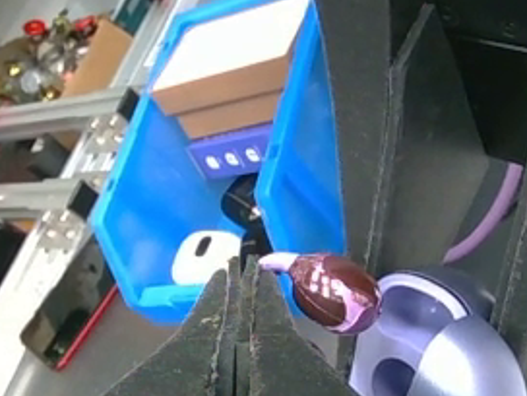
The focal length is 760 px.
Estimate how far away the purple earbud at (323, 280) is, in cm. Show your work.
Real size ~ 1.9 cm
Edges: (297, 254), (368, 325)
Size in pixels = sqrt((368 - 297)**2 + (325 - 254)**2) = 100 px
Distance = focal length * real size / size in pixels = 760 * 1.9 / 100 = 14.4 cm
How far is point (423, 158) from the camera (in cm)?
17.3
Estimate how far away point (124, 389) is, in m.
0.09
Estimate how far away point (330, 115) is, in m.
0.51
